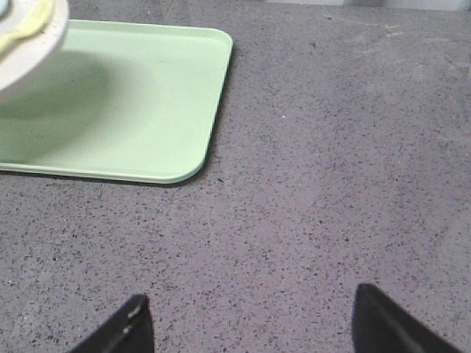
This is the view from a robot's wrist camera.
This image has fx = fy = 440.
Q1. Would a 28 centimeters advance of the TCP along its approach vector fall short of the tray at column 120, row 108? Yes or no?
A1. yes

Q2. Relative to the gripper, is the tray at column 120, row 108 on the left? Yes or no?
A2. yes

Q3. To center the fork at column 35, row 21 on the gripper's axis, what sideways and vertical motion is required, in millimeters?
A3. left 191 millimeters / up 84 millimeters

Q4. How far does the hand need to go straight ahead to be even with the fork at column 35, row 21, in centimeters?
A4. about 31.4 centimeters

